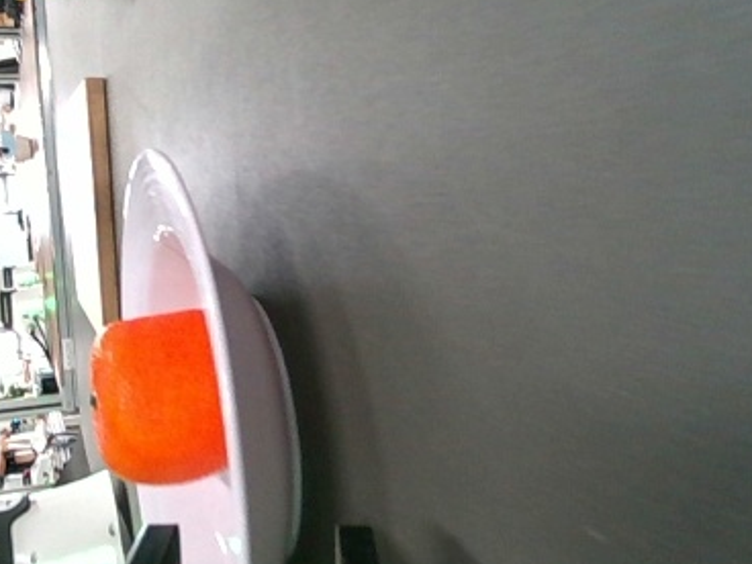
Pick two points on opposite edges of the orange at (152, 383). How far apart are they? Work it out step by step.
Actual size ≈ 6.0 cm
Opposite edges: (142, 319), (168, 483)
Size in pixels = sqrt((168 - 142)^2 + (483 - 319)^2) = 166 px
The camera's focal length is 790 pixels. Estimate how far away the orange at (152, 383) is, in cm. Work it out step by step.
Depth = focal length * actual size / size in pixels = 790 * 6.0 / 166 = 28.6 cm
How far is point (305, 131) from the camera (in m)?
0.235
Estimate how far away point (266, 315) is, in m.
0.281
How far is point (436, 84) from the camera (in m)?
0.163
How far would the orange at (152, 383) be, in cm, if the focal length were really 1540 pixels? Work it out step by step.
Depth = focal length * actual size / size in pixels = 1540 * 6.0 / 166 = 55.7 cm
